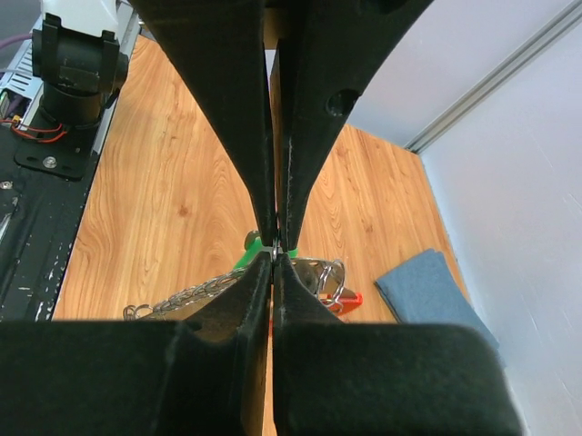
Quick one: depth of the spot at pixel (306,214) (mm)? 602
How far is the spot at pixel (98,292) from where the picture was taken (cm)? 37.6
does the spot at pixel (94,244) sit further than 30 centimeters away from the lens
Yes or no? Yes
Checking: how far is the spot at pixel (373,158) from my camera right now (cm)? 81.0
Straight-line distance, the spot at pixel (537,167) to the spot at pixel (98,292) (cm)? 78.1
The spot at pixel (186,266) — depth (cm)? 44.3
